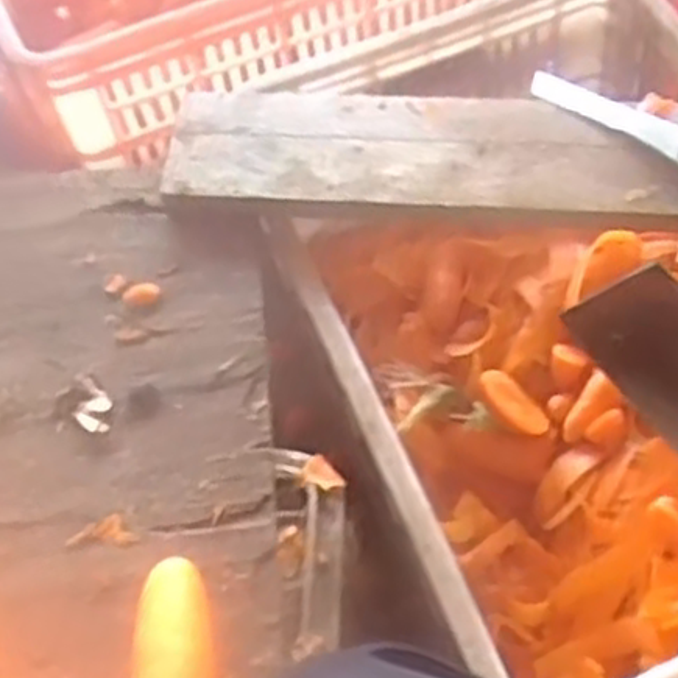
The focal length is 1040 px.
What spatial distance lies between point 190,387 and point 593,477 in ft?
0.864

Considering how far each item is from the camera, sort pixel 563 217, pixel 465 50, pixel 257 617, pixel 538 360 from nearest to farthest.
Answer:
pixel 257 617, pixel 563 217, pixel 538 360, pixel 465 50

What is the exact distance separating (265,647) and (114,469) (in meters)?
0.143

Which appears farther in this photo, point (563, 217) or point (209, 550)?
point (563, 217)

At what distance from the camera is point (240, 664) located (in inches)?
21.94

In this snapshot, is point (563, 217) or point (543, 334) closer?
point (563, 217)

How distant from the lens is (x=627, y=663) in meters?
0.608

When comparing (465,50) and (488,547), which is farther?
(465,50)

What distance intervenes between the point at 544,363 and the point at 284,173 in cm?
22.5

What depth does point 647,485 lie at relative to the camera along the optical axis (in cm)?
63.7

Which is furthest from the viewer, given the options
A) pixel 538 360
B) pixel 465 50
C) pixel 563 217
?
pixel 465 50

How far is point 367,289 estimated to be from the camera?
0.821 m

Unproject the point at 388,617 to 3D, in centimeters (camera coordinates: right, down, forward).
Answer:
(4.1, 22.6, 85.3)

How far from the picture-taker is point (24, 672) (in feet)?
1.867

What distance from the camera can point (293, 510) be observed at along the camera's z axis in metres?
0.613

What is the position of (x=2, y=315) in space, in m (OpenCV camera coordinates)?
(-0.217, -0.016, 0.703)

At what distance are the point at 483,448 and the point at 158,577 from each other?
0.275m

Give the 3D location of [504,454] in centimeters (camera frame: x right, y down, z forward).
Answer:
(11.5, 8.0, 72.0)

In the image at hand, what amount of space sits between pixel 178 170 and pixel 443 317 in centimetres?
22.4

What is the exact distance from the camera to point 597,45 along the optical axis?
0.857 m

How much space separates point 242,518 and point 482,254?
12.45 inches

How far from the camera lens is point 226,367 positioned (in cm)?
65.2

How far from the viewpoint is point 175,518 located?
0.605m
